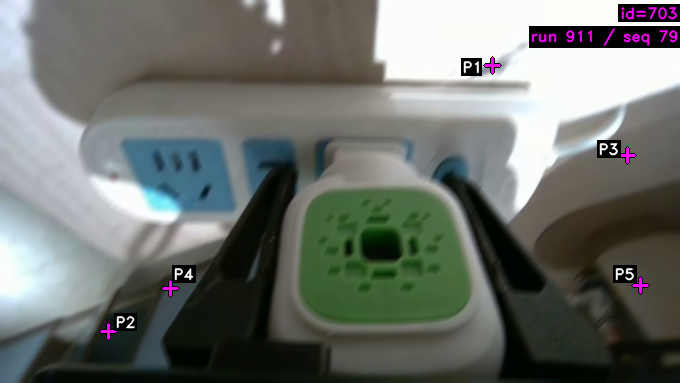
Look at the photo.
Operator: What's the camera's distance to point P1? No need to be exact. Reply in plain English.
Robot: Along the camera's viewing axis, point P1 is 12 centimeters out.
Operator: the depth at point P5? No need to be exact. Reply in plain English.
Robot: From the lens, point P5 is about 113 centimeters away.
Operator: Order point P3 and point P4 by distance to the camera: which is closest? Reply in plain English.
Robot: Of point P3 and point P4, the one in front from the camera's view is point P3.
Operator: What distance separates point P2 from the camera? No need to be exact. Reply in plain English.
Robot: Point P2 appears at a camera distance of 154 centimeters.
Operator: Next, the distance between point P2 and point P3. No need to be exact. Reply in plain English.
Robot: The actual distance between point P2 and point P3 is close to 216 centimeters.
